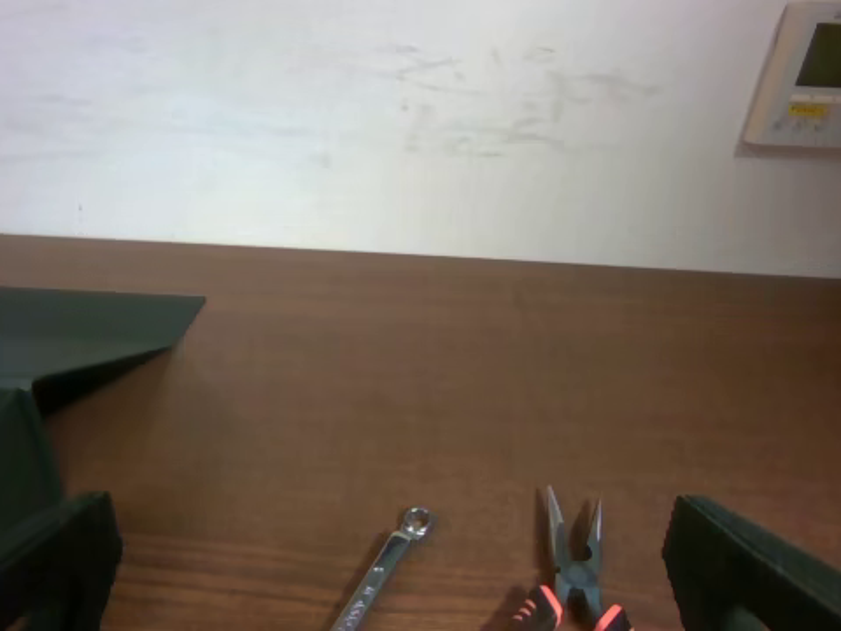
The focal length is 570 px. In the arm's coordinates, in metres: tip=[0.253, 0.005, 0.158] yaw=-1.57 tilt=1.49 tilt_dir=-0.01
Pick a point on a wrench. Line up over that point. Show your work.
Wrench: at (417, 523)
Where the gripper would land: below the picture
Gap right in the picture ~ 0.021 m
Gap up in the picture ~ 0.149 m
Picture right, in the arm's axes = (cos(yaw), sin(yaw)) = (cos(-1.57), sin(-1.57)) = (0.001, -1.000)
Picture up, in the arm's axes = (-sin(yaw), cos(yaw)) = (1.000, 0.001)
Move = gap right * picture right + gap up * picture up = 0.021 * (0.001, -1.000) + 0.149 * (1.000, 0.001) = (0.149, -0.021) m
Goal = tip + move = (0.253, 0.005) + (0.149, -0.021) = (0.402, -0.016) m
Distance to move = sqrt(0.149**2 + (-0.021)**2) = 0.150 m
Lined up to begin with (within 0.02 m)? 0.150 >= 0.02, so no
